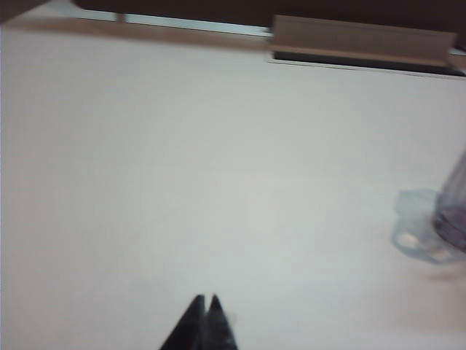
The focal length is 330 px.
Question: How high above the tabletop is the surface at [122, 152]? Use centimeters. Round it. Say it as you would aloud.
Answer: Zero centimetres

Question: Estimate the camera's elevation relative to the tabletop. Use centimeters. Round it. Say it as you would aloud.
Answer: Twenty-one centimetres

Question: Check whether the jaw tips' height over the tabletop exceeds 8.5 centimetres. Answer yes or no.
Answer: Yes

